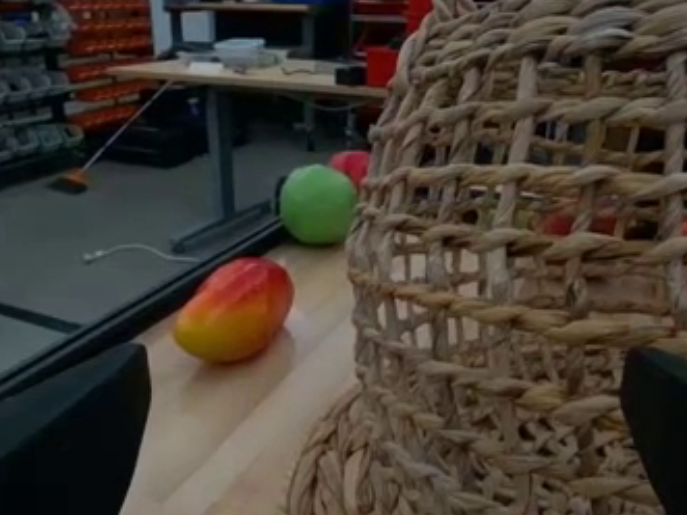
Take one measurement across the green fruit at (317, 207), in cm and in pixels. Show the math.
Real span ≈ 7.3 cm
Edges: (317, 167), (317, 244)
Apparent span = 244 − 167 = 77 px
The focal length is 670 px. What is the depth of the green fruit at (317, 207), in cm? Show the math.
Distance from the camera = focal length × real span ÷ apparent span = 670 × 7.3 ÷ 77 = 63.5 cm
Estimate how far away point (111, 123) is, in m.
3.91
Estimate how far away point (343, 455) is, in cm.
34.0
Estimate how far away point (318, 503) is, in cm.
31.3
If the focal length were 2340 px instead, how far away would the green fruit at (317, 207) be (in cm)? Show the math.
Distance from the camera = focal length × real span ÷ apparent span = 2340 × 7.3 ÷ 77 = 221.8 cm
